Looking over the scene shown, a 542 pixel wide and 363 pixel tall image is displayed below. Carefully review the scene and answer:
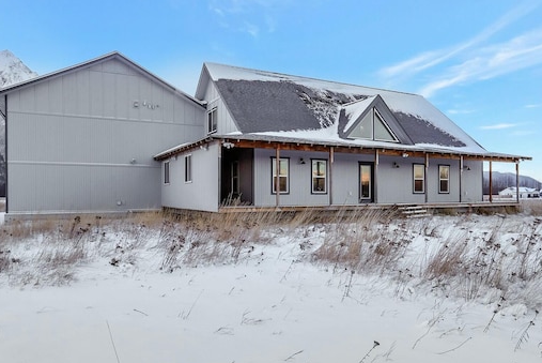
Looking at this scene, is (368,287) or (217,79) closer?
(368,287)

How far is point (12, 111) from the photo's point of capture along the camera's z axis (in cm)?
1679

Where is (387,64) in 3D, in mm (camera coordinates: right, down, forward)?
(9547, -9519, 30622)

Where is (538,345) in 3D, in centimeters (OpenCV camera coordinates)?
(237, 145, 317)

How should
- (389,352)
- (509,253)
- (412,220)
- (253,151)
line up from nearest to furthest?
(389,352) < (509,253) < (412,220) < (253,151)

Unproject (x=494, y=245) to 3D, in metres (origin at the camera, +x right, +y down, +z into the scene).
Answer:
(3.66, 1.05, 5.94)

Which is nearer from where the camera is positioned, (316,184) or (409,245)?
(409,245)

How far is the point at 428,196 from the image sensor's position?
19139 mm

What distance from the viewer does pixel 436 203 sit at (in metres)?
18.3

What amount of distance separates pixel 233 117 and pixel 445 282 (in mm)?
13238

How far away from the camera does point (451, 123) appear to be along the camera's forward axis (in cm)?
2325

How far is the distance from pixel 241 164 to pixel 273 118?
8.76 feet

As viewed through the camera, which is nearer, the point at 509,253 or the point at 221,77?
the point at 509,253

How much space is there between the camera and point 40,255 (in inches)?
250

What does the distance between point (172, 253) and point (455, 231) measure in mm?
7168

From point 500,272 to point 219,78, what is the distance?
16.4m

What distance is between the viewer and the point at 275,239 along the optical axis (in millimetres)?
8314

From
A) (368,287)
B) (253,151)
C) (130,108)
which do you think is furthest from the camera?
(130,108)

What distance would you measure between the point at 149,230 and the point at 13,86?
11430 millimetres

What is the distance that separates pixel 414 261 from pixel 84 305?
4.70 metres

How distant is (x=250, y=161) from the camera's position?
15891mm

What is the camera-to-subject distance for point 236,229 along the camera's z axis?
859cm

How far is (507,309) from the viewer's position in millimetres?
4018
